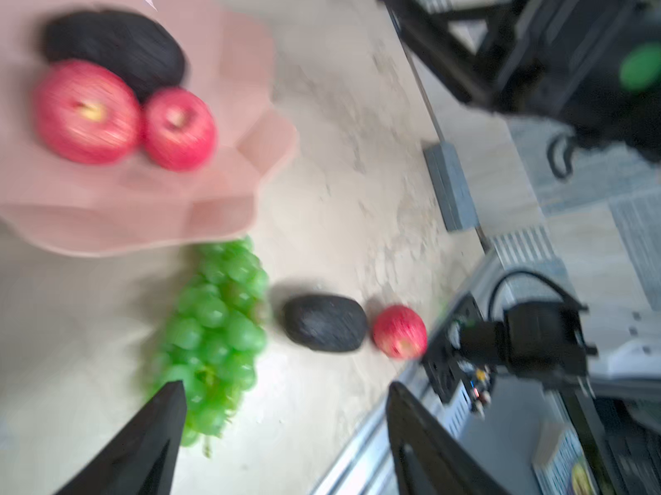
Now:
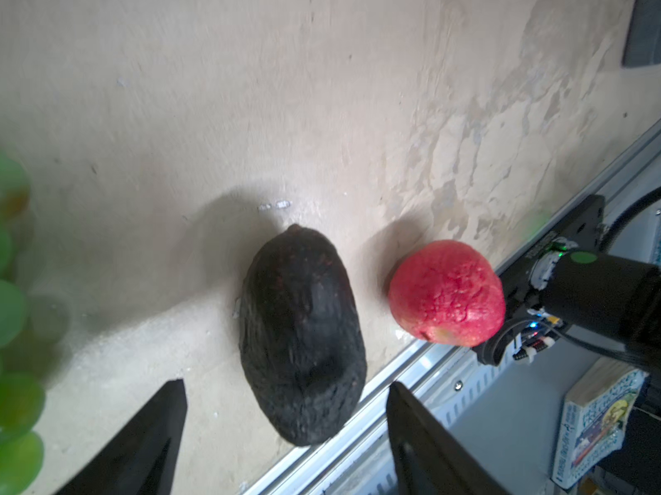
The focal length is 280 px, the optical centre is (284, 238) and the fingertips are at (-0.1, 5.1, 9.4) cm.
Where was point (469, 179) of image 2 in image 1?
[395, 281]
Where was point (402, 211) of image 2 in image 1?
[369, 294]
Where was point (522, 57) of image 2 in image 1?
[399, 229]
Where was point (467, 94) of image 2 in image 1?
[382, 243]
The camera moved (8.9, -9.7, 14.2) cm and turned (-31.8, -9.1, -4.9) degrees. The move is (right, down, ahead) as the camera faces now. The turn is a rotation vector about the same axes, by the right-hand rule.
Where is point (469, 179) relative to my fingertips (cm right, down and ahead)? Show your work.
Same point in image 1: (395, 281)
Lens distortion: small, but non-square pixels can throw off triangulation
Estimated depth ≈ 19.3 cm
Right of the camera ≈ 12.8 cm
Down from the camera ≈ -3.9 cm
Offset = (right, down, depth) − fingertips = (12.8, -3.9, 19.3) − (-0.1, 5.1, 9.4) = (12.9, -9.0, 9.9) cm
Is that point where the fingertips would close? no
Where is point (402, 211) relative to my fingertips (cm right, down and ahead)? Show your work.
Same point in image 1: (369, 294)
Lens distortion: small, but non-square pixels can throw off triangulation
Estimated depth ≈ 17.3 cm
Right of the camera = (x − centre x) × depth / focal length = (402 − 284) × 17.3 / 280 = 7.3 cm
Down from the camera = (y − centre y) × depth / focal length = (211 − 238) × 17.3 / 280 = -1.7 cm
Offset = (right, down, depth) − fingertips = (7.3, -1.7, 17.3) − (-0.1, 5.1, 9.4) = (7.4, -6.8, 7.9) cm
Is that point where the fingertips would close? no
